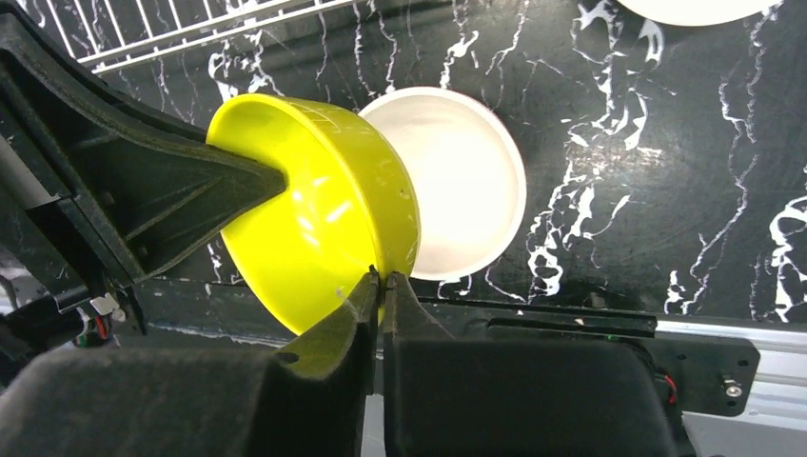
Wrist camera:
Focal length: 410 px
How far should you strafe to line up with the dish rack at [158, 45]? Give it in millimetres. Left by 193 mm
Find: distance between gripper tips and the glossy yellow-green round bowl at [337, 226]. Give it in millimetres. Approx. 68 mm
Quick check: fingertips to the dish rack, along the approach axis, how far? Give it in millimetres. Approx. 258 mm
